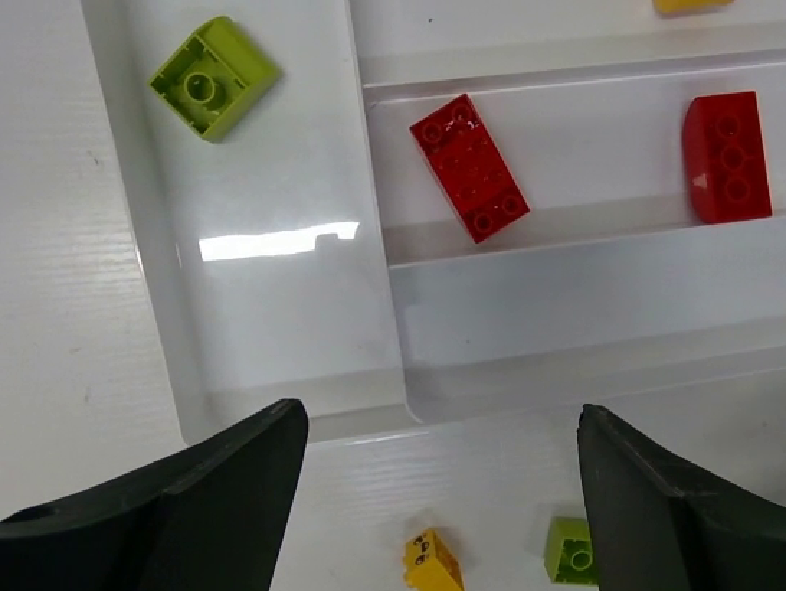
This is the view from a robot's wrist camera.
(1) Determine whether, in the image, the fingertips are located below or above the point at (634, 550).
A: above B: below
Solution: A
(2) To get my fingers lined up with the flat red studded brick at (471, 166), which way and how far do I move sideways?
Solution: 0.4 inches to the right
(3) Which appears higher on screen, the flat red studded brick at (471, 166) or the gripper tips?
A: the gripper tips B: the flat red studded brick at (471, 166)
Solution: B
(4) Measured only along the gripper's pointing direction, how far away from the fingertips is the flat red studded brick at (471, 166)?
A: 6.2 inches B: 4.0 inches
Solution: A
